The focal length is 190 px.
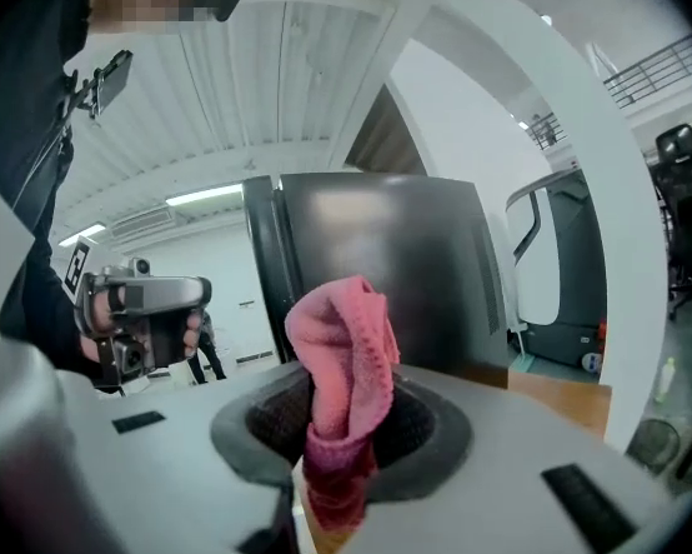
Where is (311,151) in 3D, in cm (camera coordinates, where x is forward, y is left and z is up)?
(211.0, 43.2, 159.4)

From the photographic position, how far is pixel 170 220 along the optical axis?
2343mm

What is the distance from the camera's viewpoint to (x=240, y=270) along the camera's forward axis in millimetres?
3273

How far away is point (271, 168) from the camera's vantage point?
2.429 meters

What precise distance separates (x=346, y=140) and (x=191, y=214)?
10.217ft

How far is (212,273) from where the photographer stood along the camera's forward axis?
10.194 ft

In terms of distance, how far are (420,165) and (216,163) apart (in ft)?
8.600

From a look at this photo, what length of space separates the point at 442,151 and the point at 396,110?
998 mm

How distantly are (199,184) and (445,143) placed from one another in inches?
120.95

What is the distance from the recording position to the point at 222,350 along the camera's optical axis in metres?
3.048

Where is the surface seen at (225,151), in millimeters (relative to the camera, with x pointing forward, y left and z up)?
(1789, 1466, 1517)

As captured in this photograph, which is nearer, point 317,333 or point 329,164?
point 317,333

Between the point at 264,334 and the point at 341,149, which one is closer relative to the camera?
the point at 341,149

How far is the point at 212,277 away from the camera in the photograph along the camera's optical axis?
3.104m

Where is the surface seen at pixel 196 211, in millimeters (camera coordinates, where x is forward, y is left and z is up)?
(2853, 2793, 1200)

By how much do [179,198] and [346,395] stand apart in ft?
9.563

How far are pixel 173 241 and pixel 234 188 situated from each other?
214.1cm

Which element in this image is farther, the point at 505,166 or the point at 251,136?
the point at 251,136

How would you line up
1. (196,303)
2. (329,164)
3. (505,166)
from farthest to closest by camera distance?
(329,164) → (505,166) → (196,303)

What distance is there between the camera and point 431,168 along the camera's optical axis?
3.741 ft

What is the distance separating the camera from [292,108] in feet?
4.986

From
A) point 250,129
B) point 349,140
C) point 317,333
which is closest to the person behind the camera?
point 317,333

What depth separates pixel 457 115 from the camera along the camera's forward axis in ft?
4.220
